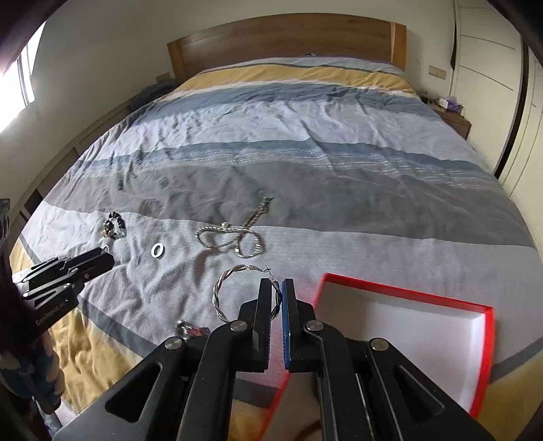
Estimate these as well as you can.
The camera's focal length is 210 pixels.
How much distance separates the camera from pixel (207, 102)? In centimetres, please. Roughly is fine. 76 cm
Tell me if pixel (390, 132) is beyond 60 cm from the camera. no
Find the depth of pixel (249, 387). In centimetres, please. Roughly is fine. 15 cm
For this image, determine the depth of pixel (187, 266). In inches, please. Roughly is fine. 10 in
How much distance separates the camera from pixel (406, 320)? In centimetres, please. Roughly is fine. 17 cm
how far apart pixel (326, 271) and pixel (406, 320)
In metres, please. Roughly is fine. 0.10 m
